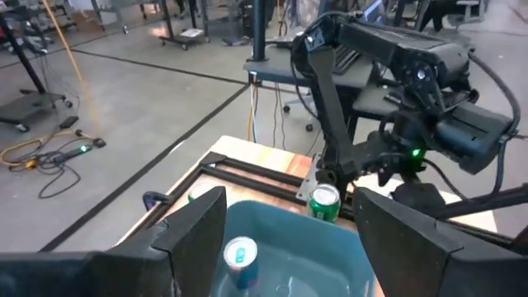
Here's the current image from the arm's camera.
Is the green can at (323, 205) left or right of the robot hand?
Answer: right
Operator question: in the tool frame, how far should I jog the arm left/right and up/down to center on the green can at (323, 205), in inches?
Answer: 3.9 to the right, then 8.6 down
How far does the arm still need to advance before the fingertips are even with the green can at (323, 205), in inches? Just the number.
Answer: 13.7
